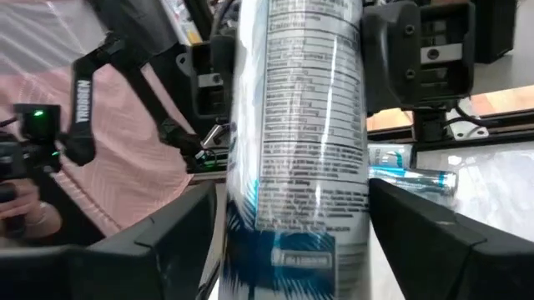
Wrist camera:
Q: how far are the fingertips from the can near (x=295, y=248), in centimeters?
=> 2.9 centimeters from the fingertips.
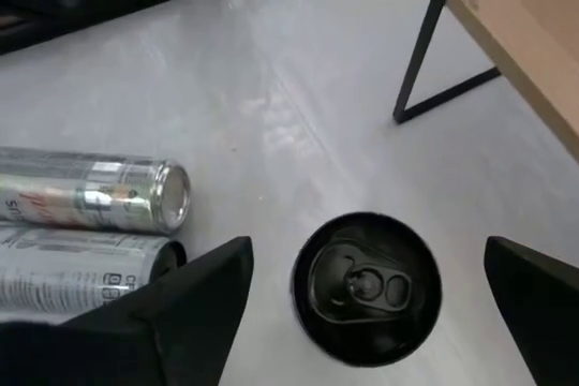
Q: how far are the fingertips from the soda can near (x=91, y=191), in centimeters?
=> 22.0 centimeters from the fingertips.
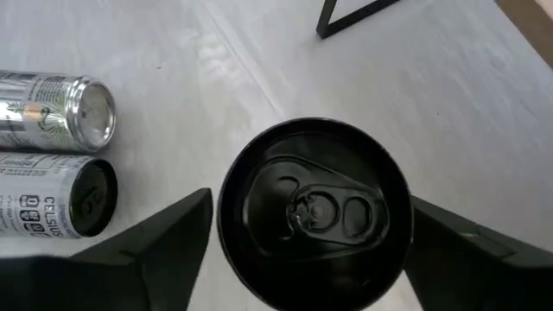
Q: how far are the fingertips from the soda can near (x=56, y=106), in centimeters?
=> 17.5 centimeters from the fingertips.
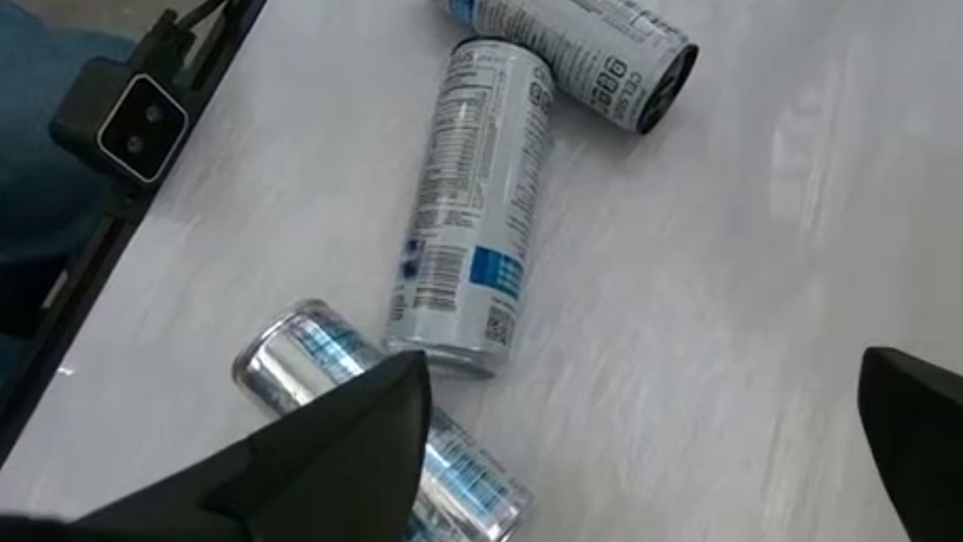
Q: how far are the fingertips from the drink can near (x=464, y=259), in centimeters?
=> 20.1 centimeters from the fingertips.
